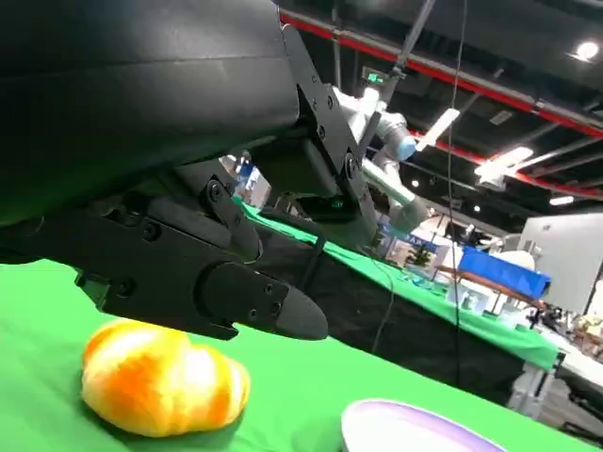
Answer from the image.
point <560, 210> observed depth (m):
5.92
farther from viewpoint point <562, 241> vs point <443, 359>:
point <562, 241>
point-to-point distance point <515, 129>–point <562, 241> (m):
4.58
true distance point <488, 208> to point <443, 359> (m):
5.76
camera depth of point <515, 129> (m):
5.24
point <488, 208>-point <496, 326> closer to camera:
point <496, 326>
